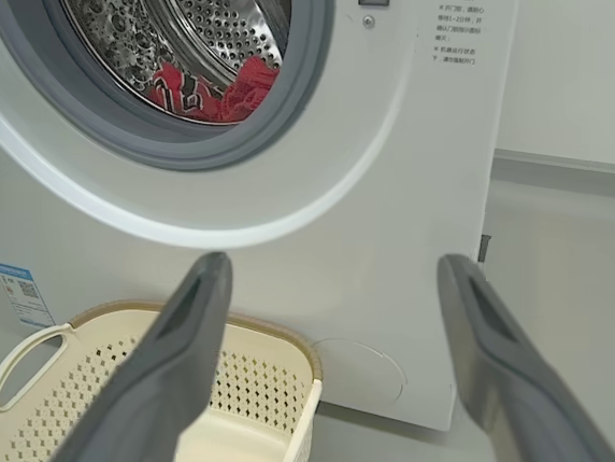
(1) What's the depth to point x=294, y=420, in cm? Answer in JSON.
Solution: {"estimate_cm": 52.9}
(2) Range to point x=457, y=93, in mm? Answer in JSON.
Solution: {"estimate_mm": 365}
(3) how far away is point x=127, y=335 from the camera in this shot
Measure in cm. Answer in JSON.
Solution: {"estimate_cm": 57.7}
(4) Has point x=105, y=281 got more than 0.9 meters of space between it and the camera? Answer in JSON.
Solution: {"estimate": false}
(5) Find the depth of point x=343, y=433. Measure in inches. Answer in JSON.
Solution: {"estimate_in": 23.2}
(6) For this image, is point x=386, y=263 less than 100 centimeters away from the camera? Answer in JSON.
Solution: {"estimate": true}
